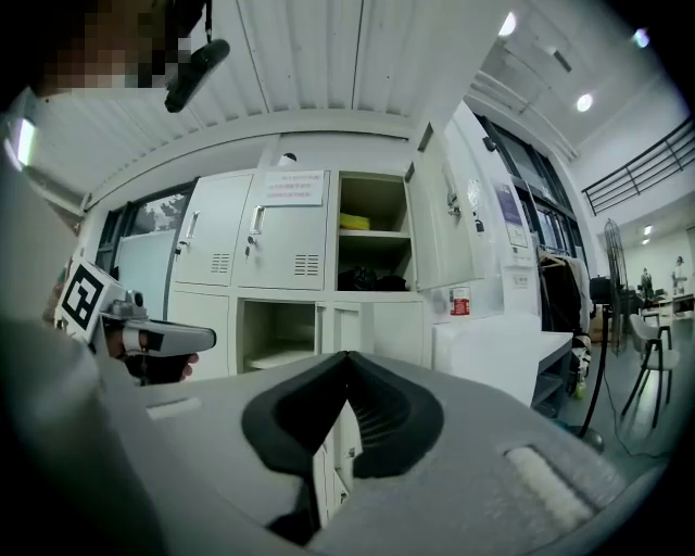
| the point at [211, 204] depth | 47.5 cm |
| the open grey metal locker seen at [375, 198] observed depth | 66.3 cm |
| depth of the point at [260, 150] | 107.3 cm |
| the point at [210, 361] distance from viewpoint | 38.6 cm |
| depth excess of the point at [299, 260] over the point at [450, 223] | 15.5 cm |
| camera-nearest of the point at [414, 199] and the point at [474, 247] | the point at [474, 247] |
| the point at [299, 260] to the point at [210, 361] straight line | 42.8 cm |
